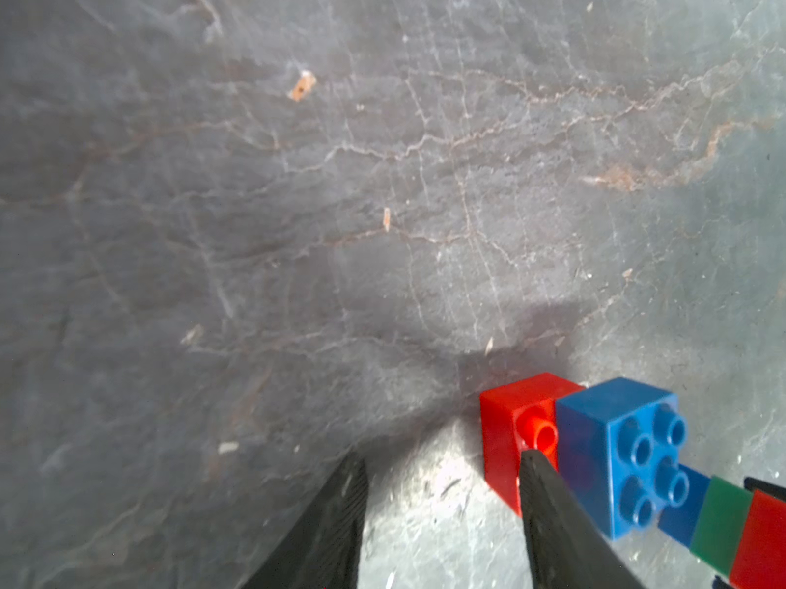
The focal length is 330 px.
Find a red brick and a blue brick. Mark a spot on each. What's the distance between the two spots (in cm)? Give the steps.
Red brick: pixel (500, 433), depth ~ 10.6 cm
Blue brick: pixel (623, 448), depth ~ 9.2 cm
Difference across the image ~ 3.1 cm
Depth difference = 10.6 - 9.2 = 1.4 cm
Straight-line distance = sqrt(difference across the image**2 + depth difference**2) = sqrt(3.1**2 + 1.4**2) = 3.4 cm
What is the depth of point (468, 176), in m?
0.111
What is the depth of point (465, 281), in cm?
11.2
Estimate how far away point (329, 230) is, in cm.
9.3
